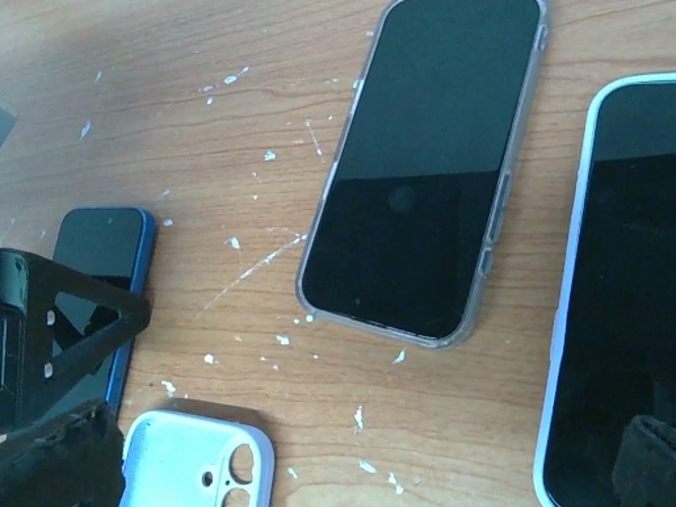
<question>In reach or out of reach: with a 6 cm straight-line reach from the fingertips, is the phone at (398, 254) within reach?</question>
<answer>no</answer>
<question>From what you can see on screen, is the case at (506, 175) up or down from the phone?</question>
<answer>up</answer>
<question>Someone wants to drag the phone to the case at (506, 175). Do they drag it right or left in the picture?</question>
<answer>right</answer>
